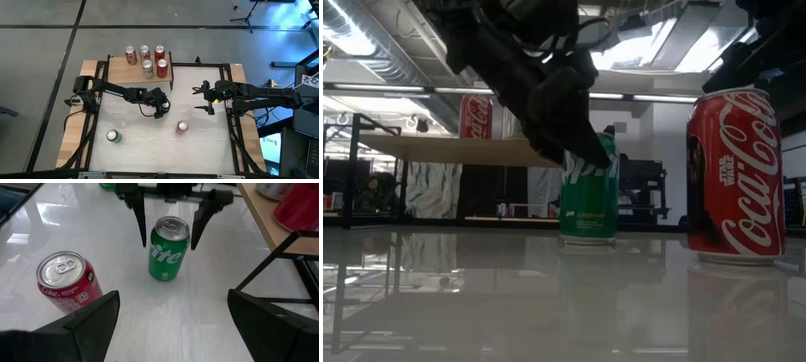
1. Answer this for the image: the point at (78, 236) closer to the camera than the green can at (169, 248)?
no
2. how about the point at (89, 226), is it farther than 0.25 m from the camera
yes
3. Where along the depth axis is the point at (47, 193), counting from the camera? I need it in m.
approximately 0.471 m
4. Judging from the image, how far is the green can at (169, 248) from the point at (47, 193)? I need it in m.
approximately 0.453 m
5. distance from camera to the point at (190, 255)? I need it in m.
approximately 0.397 m
6. what depth is the point at (78, 252) at
I need it in m.
approximately 0.364 m
